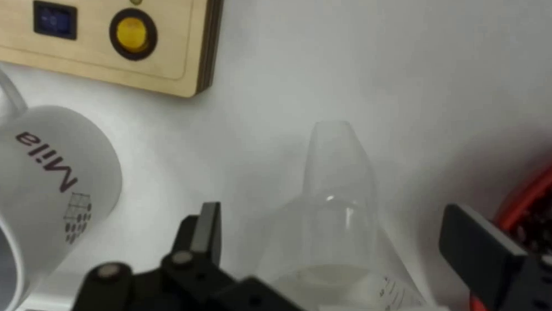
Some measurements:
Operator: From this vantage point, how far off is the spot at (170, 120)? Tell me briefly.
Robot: The spot at (170, 120) appears at a camera distance of 9.8 in.
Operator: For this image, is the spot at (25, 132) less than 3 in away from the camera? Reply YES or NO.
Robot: NO
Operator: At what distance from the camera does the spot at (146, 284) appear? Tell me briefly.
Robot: The estimated depth of the spot at (146, 284) from the camera is 4.3 in.
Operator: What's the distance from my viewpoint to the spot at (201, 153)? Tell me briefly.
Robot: The estimated depth of the spot at (201, 153) from the camera is 10.0 in.
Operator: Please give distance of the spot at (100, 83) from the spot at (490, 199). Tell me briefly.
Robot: The spot at (100, 83) and the spot at (490, 199) are 9.6 in apart.
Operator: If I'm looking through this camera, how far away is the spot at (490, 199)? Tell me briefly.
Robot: From where the picture was taken, the spot at (490, 199) is about 9.7 in away.
